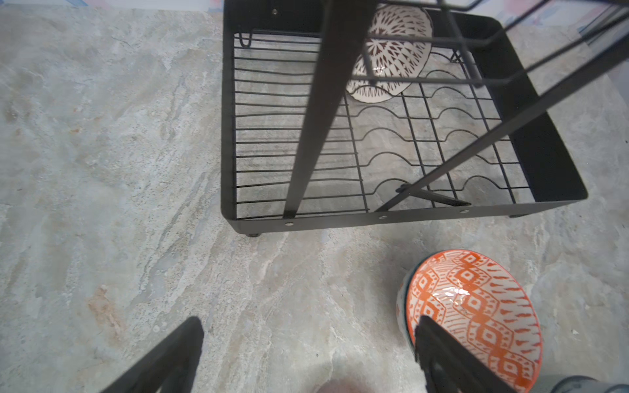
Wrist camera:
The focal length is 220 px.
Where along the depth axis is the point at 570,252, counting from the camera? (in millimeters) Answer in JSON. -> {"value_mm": 309}
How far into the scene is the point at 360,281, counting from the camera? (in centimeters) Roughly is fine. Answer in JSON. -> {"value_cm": 26}
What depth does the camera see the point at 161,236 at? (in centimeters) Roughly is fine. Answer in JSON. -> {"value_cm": 24}
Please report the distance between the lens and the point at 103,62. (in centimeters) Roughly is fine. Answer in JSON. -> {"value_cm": 29}
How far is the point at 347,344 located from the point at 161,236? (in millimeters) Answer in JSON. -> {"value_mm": 227}
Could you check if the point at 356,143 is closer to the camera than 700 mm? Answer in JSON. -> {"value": true}
